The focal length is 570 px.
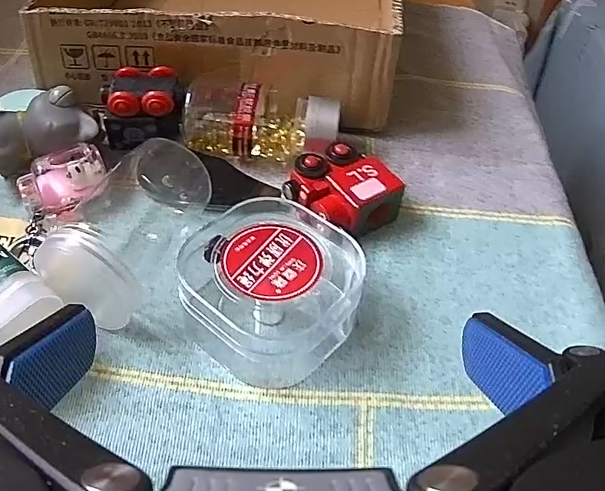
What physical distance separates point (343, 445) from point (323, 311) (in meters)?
0.06

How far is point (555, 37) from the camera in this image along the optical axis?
3.229 ft

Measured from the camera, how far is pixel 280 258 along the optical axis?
251 millimetres

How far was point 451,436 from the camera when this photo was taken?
0.777ft

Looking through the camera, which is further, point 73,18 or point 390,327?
point 73,18

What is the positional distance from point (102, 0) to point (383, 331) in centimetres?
37.0

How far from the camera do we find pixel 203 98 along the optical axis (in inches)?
12.82

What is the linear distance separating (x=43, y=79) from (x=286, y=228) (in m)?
0.23

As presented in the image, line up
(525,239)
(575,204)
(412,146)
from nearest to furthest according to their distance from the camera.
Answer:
(525,239) → (412,146) → (575,204)

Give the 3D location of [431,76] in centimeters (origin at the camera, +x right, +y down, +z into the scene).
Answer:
(10.7, -13.6, 44.4)

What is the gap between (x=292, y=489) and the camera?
59mm

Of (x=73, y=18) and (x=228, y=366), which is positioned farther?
(x=73, y=18)

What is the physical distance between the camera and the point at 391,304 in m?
0.29

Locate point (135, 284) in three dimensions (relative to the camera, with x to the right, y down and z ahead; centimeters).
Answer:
(-7.2, 1.8, 24.2)

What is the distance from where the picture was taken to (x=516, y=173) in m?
0.37

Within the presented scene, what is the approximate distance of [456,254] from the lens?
0.31m

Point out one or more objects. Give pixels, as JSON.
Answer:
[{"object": "clear case", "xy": [272, 299]}]

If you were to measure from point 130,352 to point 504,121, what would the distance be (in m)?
0.31
